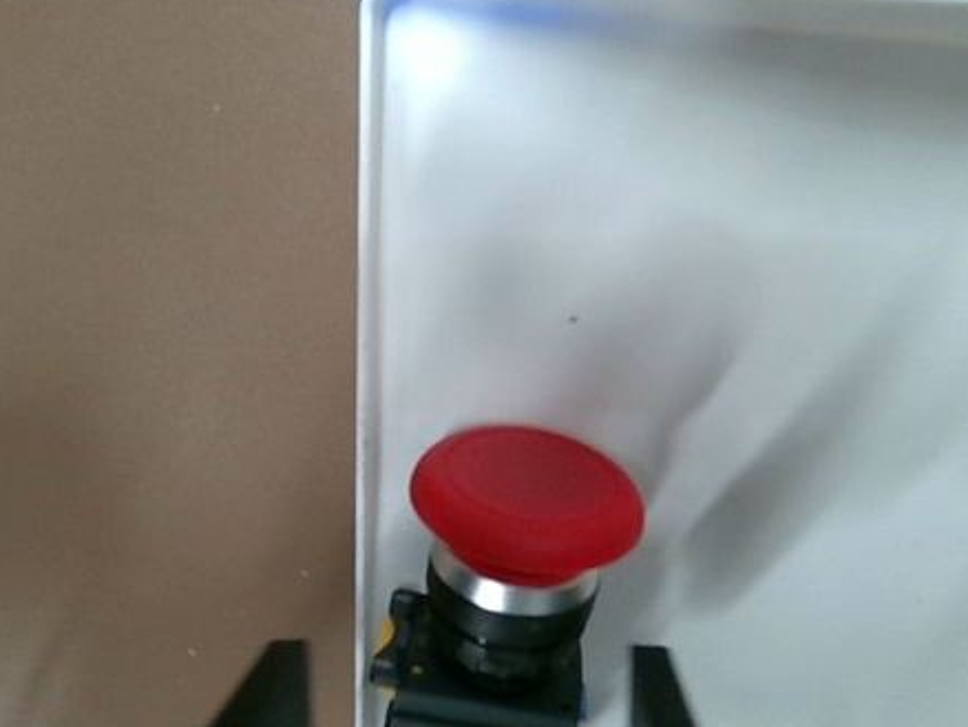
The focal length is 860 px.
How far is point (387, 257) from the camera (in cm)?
15.2
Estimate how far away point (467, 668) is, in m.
0.149
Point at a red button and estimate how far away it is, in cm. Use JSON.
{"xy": [531, 507], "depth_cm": 14.1}
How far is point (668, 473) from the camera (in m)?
0.166
